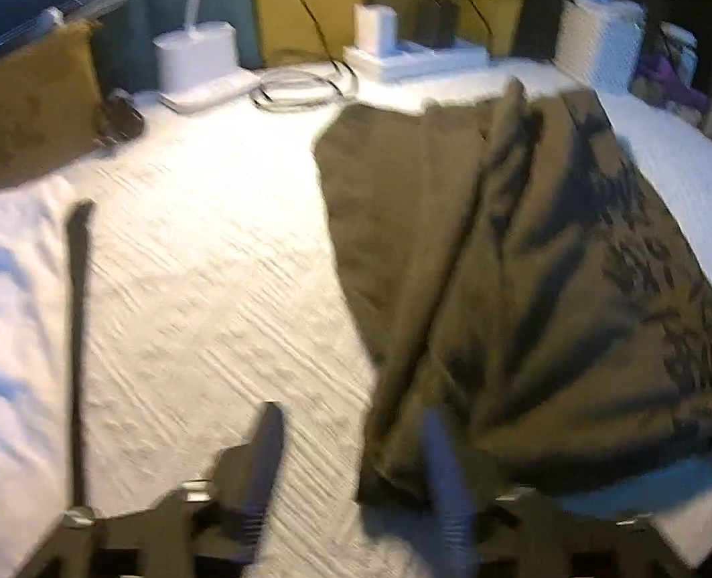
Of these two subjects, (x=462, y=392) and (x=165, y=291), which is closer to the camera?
(x=462, y=392)

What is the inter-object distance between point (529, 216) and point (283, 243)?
0.146 m

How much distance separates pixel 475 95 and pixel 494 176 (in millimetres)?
224

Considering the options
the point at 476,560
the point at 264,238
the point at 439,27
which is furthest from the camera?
the point at 439,27

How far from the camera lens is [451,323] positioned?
17.9cm

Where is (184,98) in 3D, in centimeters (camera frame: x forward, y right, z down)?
(37.0, -17.7, -20.1)

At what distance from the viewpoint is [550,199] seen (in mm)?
224

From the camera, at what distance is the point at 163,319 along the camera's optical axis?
20.4cm

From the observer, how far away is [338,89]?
1.300 feet

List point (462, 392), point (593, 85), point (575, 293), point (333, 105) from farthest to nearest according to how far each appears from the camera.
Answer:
1. point (593, 85)
2. point (333, 105)
3. point (575, 293)
4. point (462, 392)

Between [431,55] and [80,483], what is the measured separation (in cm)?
51.2

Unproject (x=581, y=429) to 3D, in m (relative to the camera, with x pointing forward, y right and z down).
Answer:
(0.152, 0.098, 0.059)

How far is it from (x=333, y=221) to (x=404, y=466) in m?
0.158

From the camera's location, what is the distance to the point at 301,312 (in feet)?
0.694

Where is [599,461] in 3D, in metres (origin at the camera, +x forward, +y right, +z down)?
(0.143, 0.105, 0.073)

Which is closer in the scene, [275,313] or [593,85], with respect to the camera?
[275,313]

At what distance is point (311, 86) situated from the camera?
1.326 ft

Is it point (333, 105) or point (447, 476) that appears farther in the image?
point (333, 105)

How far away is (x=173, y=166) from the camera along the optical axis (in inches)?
11.82

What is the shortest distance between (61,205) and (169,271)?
0.104 m

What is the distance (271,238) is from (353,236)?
5.0 cm

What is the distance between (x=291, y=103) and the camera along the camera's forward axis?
1.232 feet

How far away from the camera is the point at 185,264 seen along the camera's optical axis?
0.758 ft
